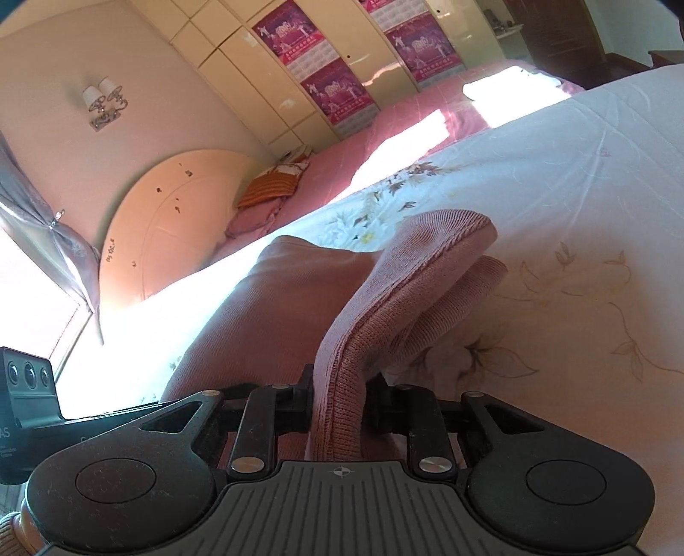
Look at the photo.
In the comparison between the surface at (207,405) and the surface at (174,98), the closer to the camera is the surface at (207,405).
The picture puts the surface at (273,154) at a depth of 2.45 m.
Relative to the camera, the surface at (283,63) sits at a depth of 1.86 m.
